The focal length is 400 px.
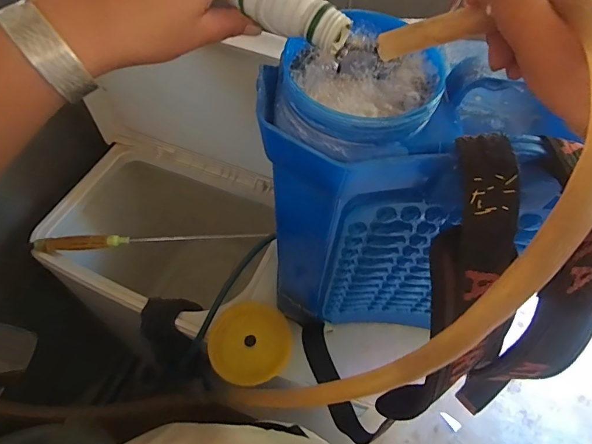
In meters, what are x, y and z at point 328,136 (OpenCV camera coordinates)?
(0.024, -0.061, 0.288)

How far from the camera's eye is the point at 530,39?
0.634 feet

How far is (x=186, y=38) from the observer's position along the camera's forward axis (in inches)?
10.64

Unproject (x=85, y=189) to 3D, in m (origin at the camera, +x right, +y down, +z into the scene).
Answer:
(-0.442, -0.068, 0.872)

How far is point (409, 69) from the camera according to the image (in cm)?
31.8

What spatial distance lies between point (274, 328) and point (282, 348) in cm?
3.3

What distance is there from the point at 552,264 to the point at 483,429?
1.45m

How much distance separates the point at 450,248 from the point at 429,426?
1362 millimetres

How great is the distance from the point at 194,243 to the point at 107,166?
0.46 meters

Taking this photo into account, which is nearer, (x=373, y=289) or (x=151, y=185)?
(x=373, y=289)

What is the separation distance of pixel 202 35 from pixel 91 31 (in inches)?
2.79

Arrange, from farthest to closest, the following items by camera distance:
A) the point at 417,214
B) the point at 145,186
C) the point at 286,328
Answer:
1. the point at 145,186
2. the point at 286,328
3. the point at 417,214

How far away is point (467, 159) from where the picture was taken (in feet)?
0.85

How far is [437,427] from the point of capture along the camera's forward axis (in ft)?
4.54

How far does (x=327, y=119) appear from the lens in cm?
28.0

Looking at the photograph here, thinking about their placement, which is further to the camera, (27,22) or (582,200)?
(27,22)

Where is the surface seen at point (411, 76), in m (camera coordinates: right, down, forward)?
(0.091, -0.114, 0.312)

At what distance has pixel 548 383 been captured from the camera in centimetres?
139.4

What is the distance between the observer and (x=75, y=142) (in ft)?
2.75

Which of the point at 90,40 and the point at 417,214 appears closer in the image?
the point at 90,40

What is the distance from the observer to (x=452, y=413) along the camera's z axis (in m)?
1.41

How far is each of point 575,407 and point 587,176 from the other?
1.65 metres

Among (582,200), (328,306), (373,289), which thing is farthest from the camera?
(328,306)
